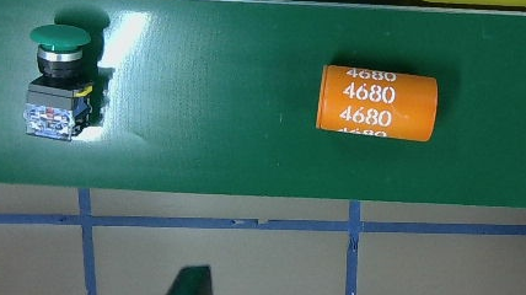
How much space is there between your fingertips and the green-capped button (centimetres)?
Approximately 33.4 cm.
